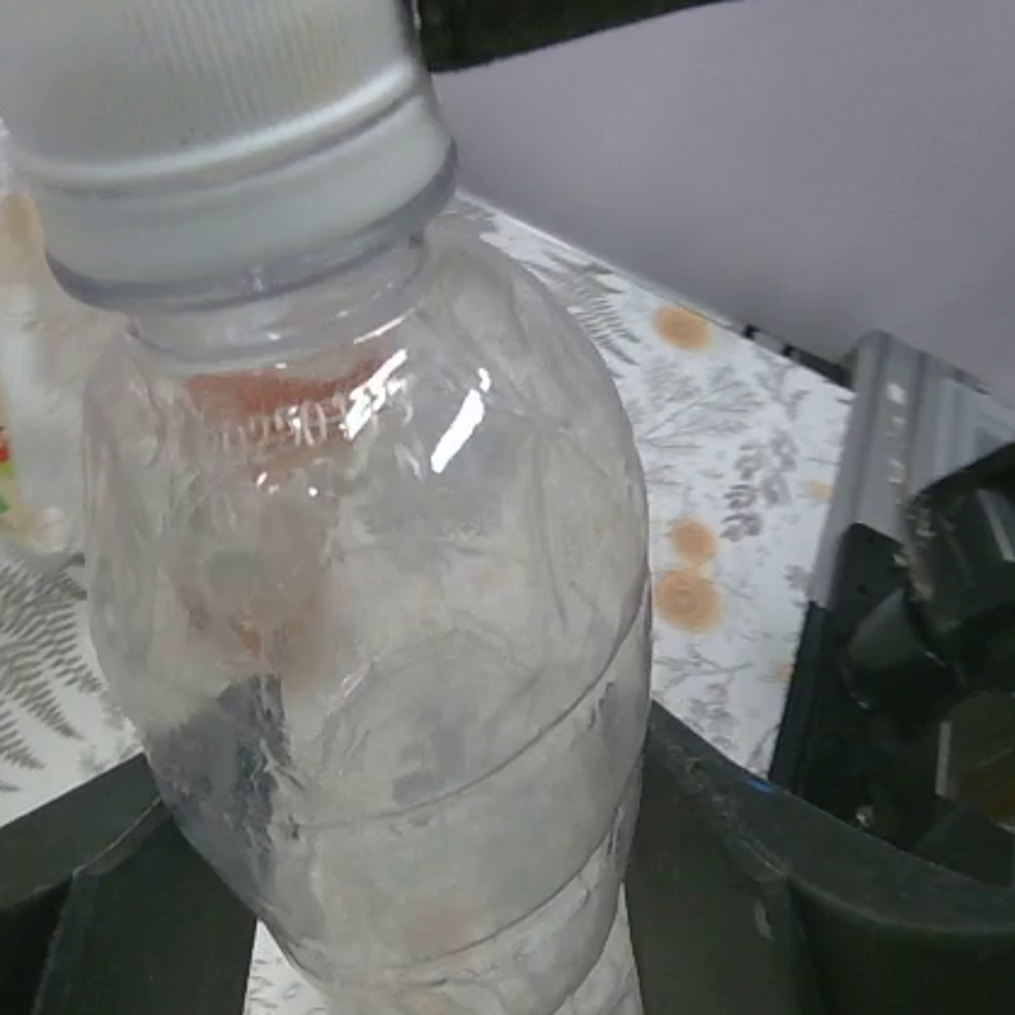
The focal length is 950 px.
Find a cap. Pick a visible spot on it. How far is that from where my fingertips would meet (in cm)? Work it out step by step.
Where the fingertips would meet: at (442, 705), depth ~ 14.9 cm
Cap: at (204, 144), depth ~ 5.9 cm
Ahead = object depth - fingertip depth = 5.9 - 14.9 = -9.0 cm
Right of the fingertips ~ -1.4 cm
Down from the fingertips ~ -4.6 cm
Distance = sqrt(ahead**2 + right**2 + down**2) = sqrt((-9.0)**2 + (-1.4)**2 + (-4.6)**2) = 10.2 cm
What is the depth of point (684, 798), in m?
0.099
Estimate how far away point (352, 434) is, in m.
0.071
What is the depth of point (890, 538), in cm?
54.9
